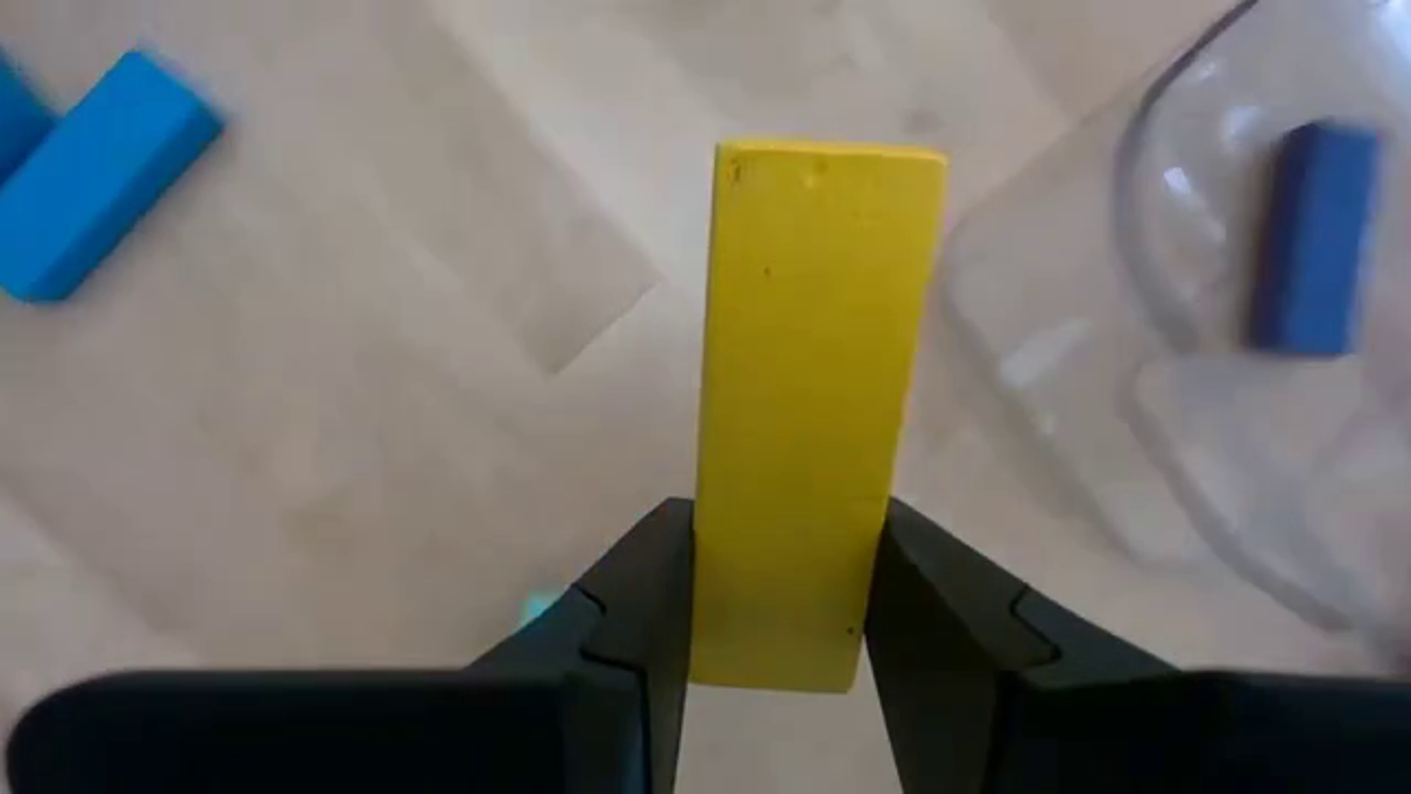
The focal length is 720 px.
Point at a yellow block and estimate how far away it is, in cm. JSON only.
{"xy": [825, 228], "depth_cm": 7.8}
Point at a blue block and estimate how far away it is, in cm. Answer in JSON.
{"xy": [120, 146], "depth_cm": 20.1}
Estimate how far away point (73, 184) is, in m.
0.200
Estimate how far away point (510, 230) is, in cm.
22.7
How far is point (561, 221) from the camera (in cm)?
22.9
